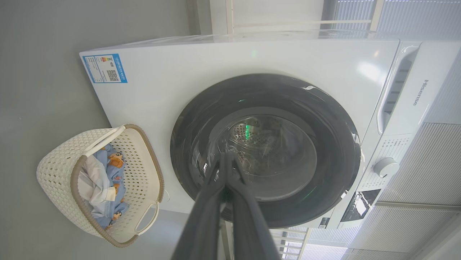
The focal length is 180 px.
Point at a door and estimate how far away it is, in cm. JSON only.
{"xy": [335, 137], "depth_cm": 38.7}
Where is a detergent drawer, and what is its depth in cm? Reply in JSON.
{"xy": [399, 90], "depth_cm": 34.0}
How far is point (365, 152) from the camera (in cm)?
43.0
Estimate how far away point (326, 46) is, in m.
0.322
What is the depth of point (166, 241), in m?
0.912
